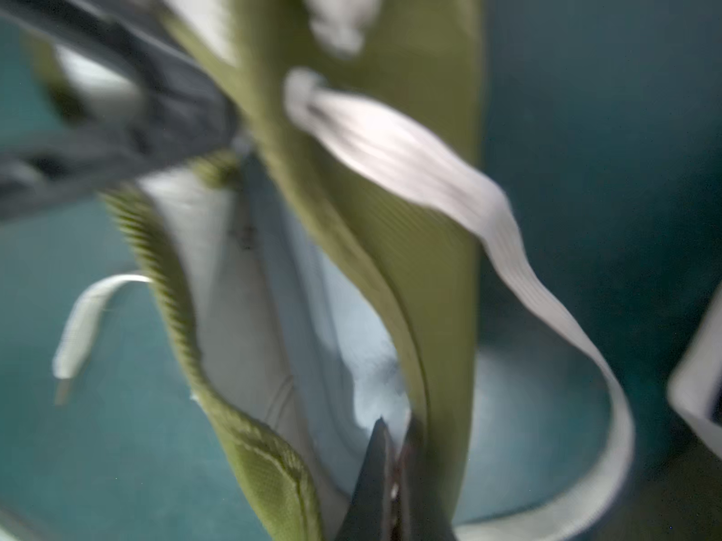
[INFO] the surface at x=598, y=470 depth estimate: 12 cm
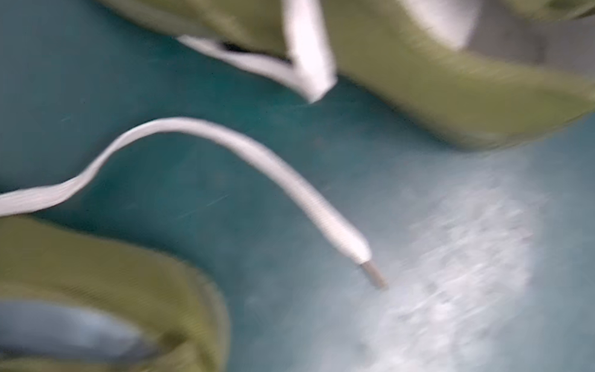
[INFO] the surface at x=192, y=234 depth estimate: 20 cm
